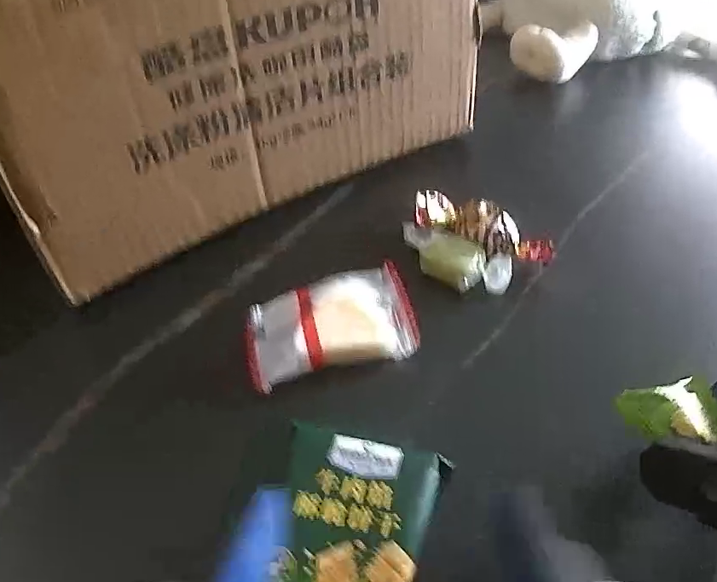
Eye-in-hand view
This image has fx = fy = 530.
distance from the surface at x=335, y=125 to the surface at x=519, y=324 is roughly 12.3 cm
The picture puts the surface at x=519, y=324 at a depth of 19.3 cm.
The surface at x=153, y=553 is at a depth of 14.1 cm.
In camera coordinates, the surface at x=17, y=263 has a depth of 25.3 cm.
